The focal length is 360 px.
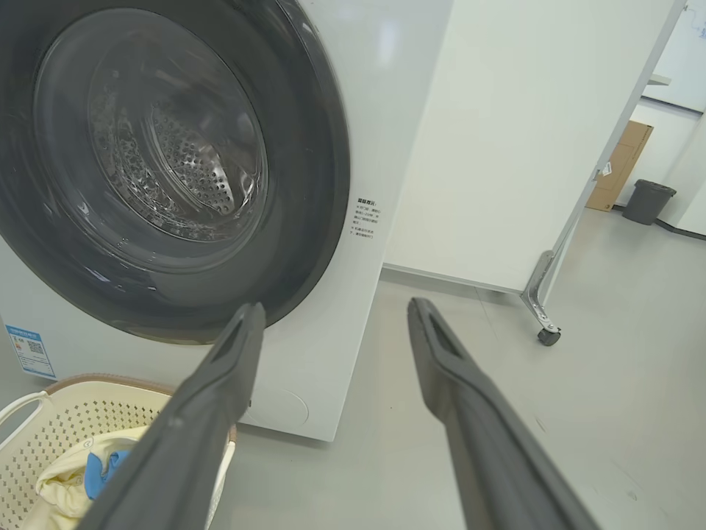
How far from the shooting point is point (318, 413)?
0.589m

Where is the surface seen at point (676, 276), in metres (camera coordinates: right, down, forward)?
(1.680, 0.059, 1.926)

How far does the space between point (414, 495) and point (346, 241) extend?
0.453 meters

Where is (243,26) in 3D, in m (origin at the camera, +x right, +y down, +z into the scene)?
(-0.099, -0.214, 0.319)

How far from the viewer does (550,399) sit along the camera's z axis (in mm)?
896

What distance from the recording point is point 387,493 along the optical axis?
59.9 cm

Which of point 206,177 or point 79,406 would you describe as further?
point 79,406

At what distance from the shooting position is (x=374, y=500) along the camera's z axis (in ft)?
1.911

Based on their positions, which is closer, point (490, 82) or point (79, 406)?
point (79, 406)

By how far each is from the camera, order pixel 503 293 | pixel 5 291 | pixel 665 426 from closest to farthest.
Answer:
pixel 5 291, pixel 665 426, pixel 503 293

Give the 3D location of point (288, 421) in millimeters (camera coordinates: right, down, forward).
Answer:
(-106, 257, 597)

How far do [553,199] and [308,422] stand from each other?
925 millimetres

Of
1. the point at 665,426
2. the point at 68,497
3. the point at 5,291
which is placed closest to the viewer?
the point at 68,497

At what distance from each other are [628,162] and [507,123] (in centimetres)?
269.5

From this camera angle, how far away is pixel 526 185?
1.062 m

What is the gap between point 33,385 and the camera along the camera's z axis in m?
0.618

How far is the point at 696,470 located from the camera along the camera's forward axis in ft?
2.541

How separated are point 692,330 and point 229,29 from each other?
1.810 metres

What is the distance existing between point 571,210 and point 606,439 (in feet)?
2.025

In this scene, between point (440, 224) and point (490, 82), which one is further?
point (440, 224)

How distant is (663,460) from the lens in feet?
2.581

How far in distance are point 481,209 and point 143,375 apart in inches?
37.65

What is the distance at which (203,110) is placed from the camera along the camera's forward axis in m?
0.365
